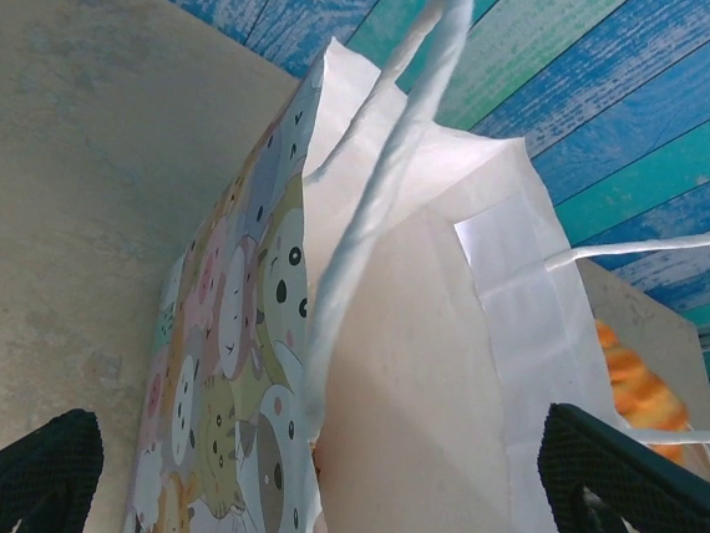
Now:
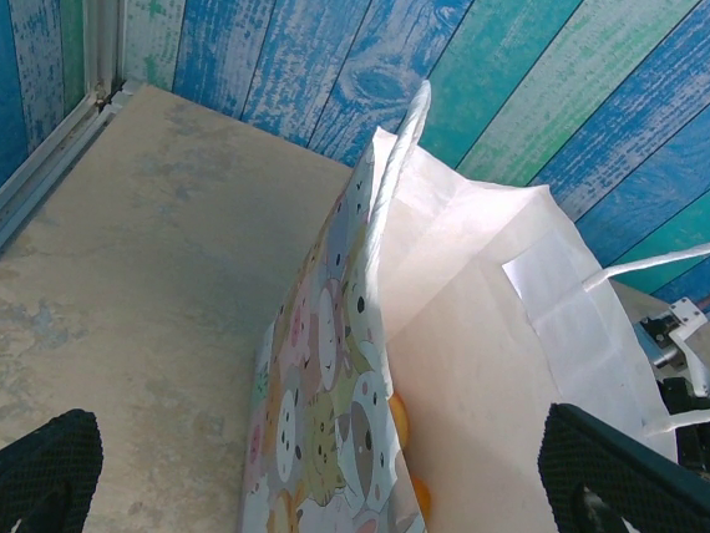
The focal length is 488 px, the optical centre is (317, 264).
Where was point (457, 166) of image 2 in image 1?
[410, 91]
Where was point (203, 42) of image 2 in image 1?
out of view
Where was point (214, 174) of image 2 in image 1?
[127, 64]
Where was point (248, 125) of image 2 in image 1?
[175, 5]
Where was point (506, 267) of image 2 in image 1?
[458, 226]
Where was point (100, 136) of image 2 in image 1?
out of view
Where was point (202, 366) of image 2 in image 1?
[98, 298]
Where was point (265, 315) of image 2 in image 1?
[178, 242]
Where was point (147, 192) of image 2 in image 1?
[37, 75]
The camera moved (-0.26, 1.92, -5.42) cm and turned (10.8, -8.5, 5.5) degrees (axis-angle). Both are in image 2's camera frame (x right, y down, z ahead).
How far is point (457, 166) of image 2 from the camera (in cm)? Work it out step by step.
Match in image 1: (410, 91)
Lens distortion: small
With the camera's turn undone = (410, 91) rotated by (-10.8, 8.5, -5.5) degrees = (468, 173)
Parallax in x = 468 - 457 = 11 px
Pixels from centre = 468 - 317 = 151 px
Depth = (focal length * move right - pixels from centre * move ahead) / parallax = (488 * (-0.26) - 151 * (-5.42)) / 11 = (-126.88 - (-818.42)) / 11 = 691.54 / 11 = 62.9 cm
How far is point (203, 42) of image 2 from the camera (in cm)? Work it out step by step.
Match in image 1: out of view, so can't triangulate
Depth by eye ~ 57.2 cm
